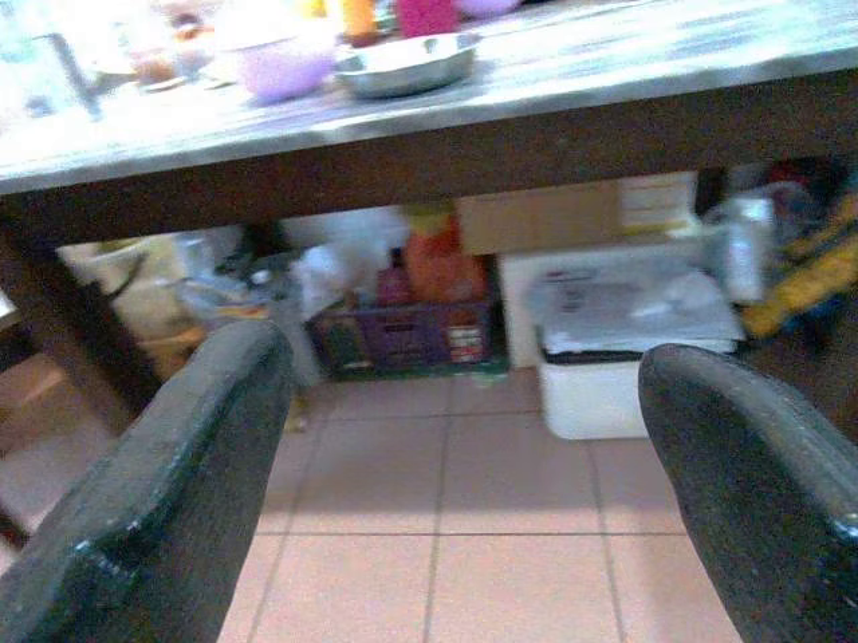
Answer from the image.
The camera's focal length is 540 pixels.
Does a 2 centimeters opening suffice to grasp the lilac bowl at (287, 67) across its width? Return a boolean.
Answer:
False
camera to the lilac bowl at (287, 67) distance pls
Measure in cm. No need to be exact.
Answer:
56
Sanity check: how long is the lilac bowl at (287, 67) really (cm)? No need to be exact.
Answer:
11
